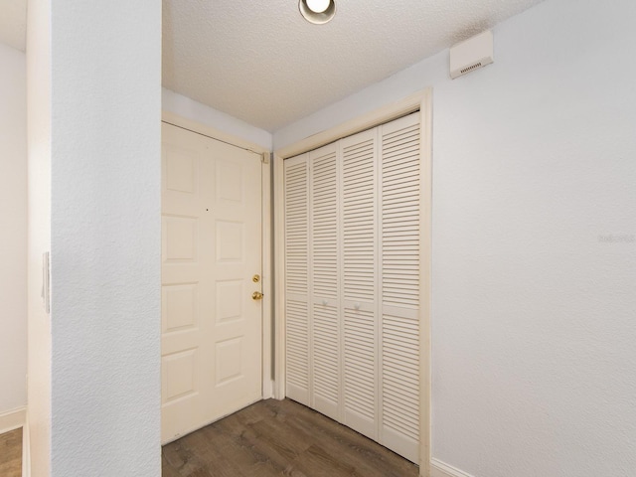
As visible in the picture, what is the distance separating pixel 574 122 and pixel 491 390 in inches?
48.9

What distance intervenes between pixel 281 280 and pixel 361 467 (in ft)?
4.50

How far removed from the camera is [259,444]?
6.15ft

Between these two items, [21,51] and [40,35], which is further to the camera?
[21,51]

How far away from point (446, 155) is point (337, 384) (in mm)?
1690

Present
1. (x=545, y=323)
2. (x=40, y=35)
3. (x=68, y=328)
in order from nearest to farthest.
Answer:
(x=68, y=328) < (x=40, y=35) < (x=545, y=323)

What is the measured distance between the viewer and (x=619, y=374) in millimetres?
1098

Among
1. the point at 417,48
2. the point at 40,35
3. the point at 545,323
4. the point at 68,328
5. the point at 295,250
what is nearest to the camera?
the point at 68,328

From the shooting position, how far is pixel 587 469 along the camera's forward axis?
115 centimetres

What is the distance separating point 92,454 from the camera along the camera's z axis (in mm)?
619

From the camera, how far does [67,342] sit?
59 centimetres

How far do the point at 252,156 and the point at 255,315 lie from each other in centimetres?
133

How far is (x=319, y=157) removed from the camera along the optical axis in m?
2.25

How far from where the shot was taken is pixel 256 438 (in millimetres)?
1931

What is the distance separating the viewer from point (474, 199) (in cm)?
147

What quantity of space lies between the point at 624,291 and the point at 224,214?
222 centimetres

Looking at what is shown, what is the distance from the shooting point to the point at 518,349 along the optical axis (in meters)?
1.33

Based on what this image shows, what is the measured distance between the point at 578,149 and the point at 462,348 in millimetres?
1028

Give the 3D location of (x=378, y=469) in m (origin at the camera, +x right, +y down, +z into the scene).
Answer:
(0.34, 1.32, 1.66)

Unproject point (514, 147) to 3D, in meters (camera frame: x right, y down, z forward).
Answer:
(0.91, -0.42, 1.35)

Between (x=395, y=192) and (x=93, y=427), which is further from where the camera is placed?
(x=395, y=192)

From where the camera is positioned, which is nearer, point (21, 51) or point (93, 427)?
point (93, 427)

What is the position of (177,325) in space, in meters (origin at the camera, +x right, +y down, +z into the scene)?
(-0.94, 0.58, 1.95)
